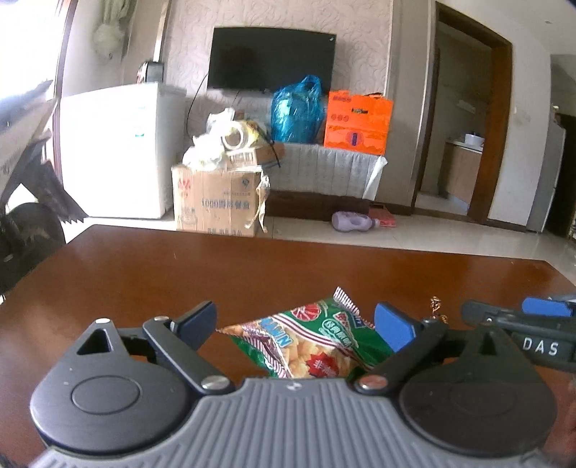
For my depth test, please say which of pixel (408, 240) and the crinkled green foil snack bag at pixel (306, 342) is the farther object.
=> Pixel (408, 240) is more distant.
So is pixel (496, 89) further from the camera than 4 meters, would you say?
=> no
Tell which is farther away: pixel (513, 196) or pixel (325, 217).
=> Pixel (513, 196) is the more distant one.
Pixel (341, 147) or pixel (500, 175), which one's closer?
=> Closer: pixel (341, 147)
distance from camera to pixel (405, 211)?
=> It's roughly 2.29 meters from the lens.
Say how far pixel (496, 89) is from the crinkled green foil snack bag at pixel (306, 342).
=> Roughly 3.30 meters in a straight line.
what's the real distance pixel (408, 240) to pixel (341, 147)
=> The distance is about 0.82 meters.
